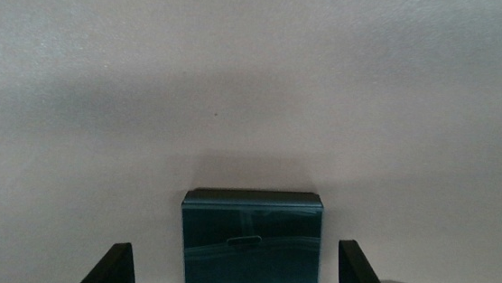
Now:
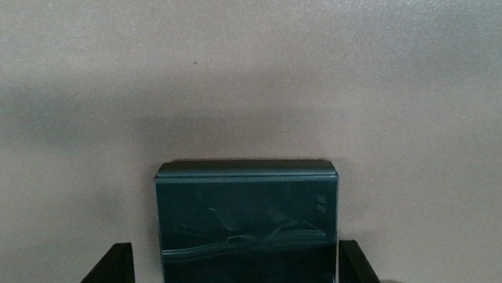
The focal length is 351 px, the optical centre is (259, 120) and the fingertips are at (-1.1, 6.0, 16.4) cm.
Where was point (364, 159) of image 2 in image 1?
[348, 185]
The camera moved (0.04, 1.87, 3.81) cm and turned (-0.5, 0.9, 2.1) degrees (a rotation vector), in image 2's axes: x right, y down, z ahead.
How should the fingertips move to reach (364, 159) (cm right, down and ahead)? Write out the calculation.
In image 1: (348, 185)
Lens distortion: small
With the camera's turn undone = (348, 185) rotated by (0.5, -0.9, -2.1) degrees = (344, 178)
Parallax in x = 344 − 364 = -20 px
Pixels from centre = 344 − 259 = 85 px
Depth = (focal length × move right − pixels from centre × move ahead) / parallax = (351 × 0.04 − 85 × 3.81) / (-20) = (14.04 − 323.85) / (-20) = -309.81 / (-20) = 15.5 cm
Right of the camera = (x − centre x) × depth / focal length = (364 − 259) × 15.5 / 351 = 4.6 cm
Down from the camera = (y − centre y) × depth / focal length = (159 − 120) × 15.5 / 351 = 1.7 cm
From the fingertips = (right, down, depth) − fingertips = (4.6, 1.7, 15.5) − (-1.1, 6.0, 16.4) = (5.7, -4.3, -0.9) cm
Would the fingertips close on that exact spot? no
